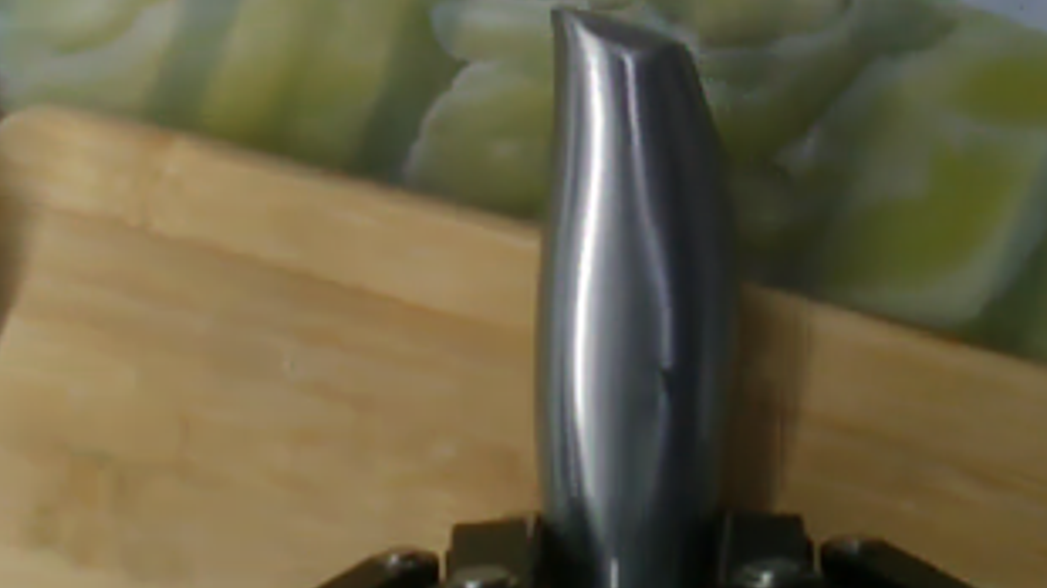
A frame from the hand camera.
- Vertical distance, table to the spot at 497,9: 0cm
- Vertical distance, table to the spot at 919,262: 0cm
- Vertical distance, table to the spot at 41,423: 2cm
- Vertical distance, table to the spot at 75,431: 2cm
